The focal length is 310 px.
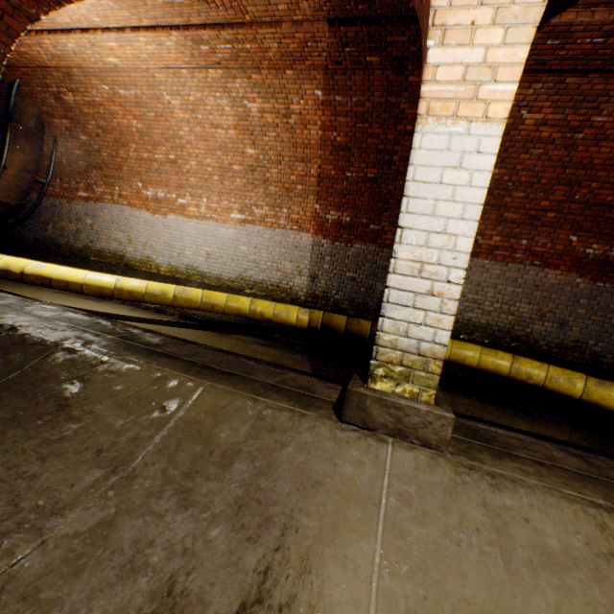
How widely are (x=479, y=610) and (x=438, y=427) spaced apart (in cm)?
76

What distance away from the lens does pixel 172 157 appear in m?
7.73

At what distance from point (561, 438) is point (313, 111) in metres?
6.55

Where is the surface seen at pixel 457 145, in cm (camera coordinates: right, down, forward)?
(86, -93, 176)

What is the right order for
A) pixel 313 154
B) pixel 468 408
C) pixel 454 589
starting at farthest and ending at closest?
pixel 313 154 > pixel 468 408 > pixel 454 589

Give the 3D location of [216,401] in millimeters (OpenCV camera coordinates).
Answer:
(-581, 606, 1968)

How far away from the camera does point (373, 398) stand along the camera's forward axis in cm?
186

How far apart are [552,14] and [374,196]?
11.5ft

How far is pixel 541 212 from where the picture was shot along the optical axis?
579 centimetres

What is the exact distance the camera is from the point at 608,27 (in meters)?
3.48

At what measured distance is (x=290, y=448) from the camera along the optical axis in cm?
172

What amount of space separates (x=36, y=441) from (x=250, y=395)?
3.81ft

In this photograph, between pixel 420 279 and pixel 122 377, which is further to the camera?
pixel 122 377

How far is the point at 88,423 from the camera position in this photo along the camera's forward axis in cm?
179

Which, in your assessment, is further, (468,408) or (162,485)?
(468,408)

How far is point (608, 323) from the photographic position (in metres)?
5.71

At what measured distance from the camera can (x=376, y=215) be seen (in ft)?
21.9

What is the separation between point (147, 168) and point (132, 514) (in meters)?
8.83

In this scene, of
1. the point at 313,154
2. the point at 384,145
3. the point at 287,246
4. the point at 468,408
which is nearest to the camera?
the point at 468,408

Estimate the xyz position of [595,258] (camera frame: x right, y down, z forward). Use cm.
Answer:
(534, -90, 569)

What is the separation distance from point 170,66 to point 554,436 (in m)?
8.49

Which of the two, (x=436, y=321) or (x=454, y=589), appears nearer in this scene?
(x=454, y=589)

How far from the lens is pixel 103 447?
1661 mm
